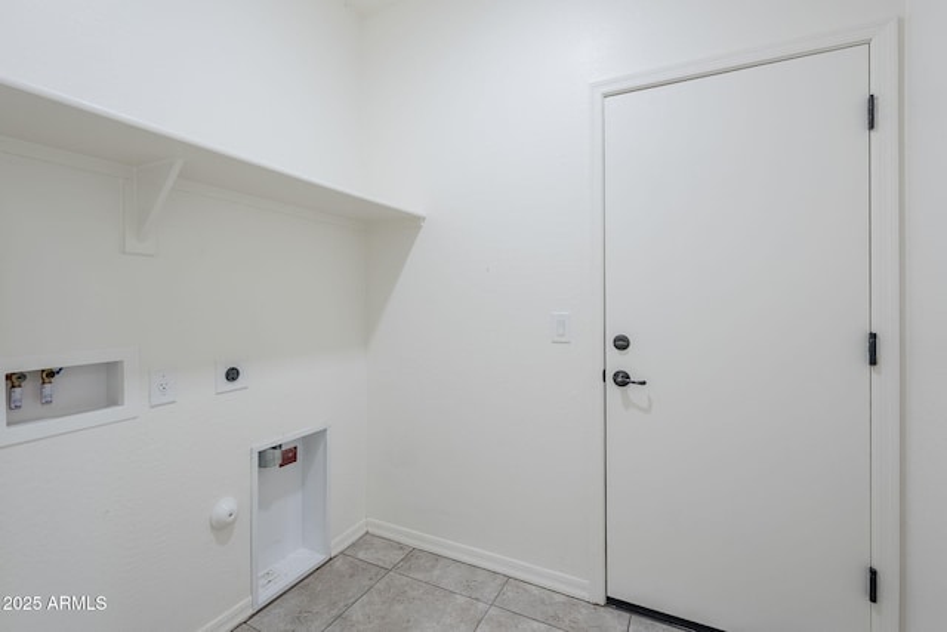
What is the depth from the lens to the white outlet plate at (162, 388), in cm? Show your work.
Opposite edges: (162, 370), (162, 405)
Real size across the view: about 11.8 cm
Size in the image = 405 - 370 = 35 px
Focal length: about 420 px
Depth = focal length * real size / size in the image = 420 * 11.8 / 35 = 141.6 cm
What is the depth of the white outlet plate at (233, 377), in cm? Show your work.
Opposite edges: (231, 361), (231, 391)
Real size across the view: about 11.4 cm
Size in the image = 391 - 361 = 30 px
Depth = focal length * real size / size in the image = 420 * 11.4 / 30 = 159.6 cm
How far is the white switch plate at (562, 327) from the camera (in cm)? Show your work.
Opposite edges: (561, 312), (561, 343)
Real size across the view: about 13.3 cm
Size in the image = 343 - 312 = 31 px
Depth = focal length * real size / size in the image = 420 * 13.3 / 31 = 180.2 cm
